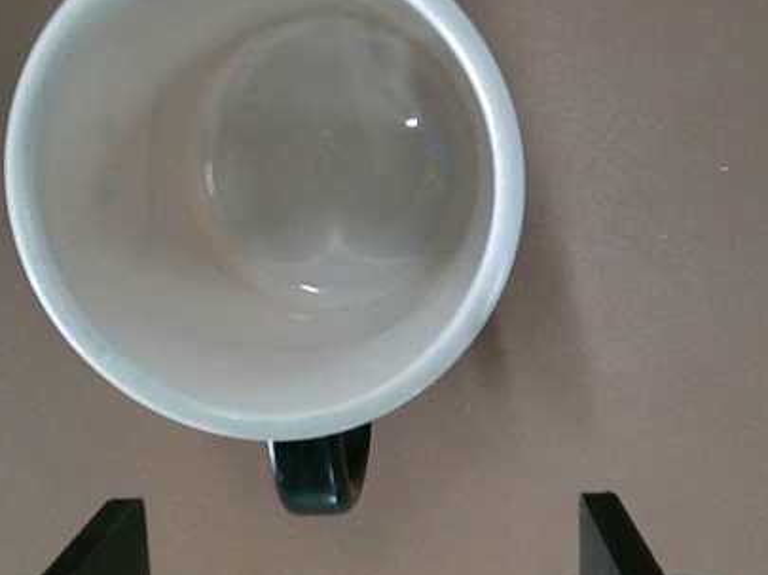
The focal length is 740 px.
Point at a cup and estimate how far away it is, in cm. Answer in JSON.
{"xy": [264, 154], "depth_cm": 21.8}
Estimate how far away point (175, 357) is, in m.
0.15
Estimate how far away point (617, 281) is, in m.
0.22
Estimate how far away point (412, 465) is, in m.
0.23
